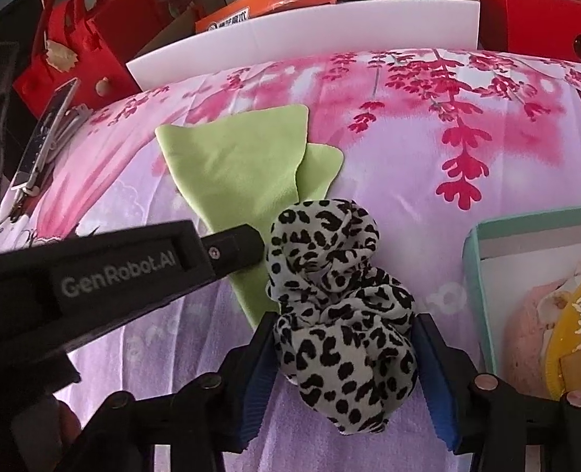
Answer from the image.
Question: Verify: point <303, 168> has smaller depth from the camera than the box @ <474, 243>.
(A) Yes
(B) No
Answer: (B) No

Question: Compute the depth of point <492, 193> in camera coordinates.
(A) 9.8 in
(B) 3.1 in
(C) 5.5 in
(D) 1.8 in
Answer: (C) 5.5 in

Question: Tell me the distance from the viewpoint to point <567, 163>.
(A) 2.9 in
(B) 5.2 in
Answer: (B) 5.2 in

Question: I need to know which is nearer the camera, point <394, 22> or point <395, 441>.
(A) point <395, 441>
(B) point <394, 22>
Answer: (A) point <395, 441>

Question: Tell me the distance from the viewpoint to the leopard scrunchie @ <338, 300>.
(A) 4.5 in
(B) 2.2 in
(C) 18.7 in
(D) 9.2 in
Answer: (A) 4.5 in

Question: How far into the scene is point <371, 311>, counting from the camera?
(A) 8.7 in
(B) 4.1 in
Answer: (B) 4.1 in

